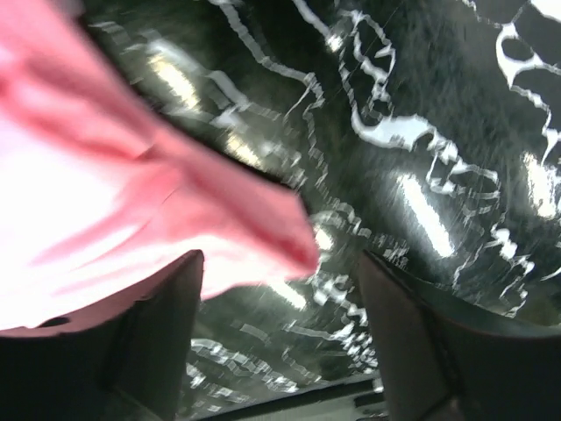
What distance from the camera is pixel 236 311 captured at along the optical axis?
0.798 ft

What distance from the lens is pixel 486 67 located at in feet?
0.414

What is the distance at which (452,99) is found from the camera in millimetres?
135

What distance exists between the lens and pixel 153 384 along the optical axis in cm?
9.4

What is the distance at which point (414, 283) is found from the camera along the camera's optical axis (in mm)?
103

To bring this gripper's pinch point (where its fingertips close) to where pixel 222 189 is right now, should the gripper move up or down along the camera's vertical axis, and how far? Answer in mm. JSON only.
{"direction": "up", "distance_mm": 31}

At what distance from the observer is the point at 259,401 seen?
375mm

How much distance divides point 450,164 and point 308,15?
9.2 cm

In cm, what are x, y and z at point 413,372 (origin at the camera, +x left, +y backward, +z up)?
(-3.4, -9.0, -4.2)

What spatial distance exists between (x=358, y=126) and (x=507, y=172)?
78mm

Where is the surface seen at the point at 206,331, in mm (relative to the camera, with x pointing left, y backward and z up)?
(60, -264, -91)

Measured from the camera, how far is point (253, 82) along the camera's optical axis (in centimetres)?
12.9

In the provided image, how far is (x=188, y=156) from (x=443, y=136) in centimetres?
10.9

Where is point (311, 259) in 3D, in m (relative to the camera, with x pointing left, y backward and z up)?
(-0.015, -0.191, -0.025)

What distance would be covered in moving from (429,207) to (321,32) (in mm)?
103

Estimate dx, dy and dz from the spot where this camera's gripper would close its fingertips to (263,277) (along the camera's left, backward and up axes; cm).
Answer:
(1.0, -4.8, -1.7)

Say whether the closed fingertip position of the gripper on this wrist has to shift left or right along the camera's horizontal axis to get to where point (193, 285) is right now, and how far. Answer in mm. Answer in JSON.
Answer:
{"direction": "left", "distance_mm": 34}

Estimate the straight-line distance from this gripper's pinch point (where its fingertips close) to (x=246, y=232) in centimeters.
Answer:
2.6

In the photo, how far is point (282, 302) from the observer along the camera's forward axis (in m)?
0.235

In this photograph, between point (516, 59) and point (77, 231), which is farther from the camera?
point (77, 231)

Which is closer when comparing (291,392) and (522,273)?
(522,273)

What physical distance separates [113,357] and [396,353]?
0.255 ft

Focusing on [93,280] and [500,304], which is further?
[500,304]

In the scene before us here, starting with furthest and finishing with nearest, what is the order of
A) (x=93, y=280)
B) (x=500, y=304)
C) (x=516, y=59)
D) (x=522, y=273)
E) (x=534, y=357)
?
(x=500, y=304) > (x=522, y=273) > (x=93, y=280) > (x=516, y=59) > (x=534, y=357)

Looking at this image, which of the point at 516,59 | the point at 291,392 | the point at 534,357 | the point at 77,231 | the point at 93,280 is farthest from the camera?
the point at 291,392

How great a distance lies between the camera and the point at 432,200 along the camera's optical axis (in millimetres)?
172

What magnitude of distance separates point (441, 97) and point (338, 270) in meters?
0.115
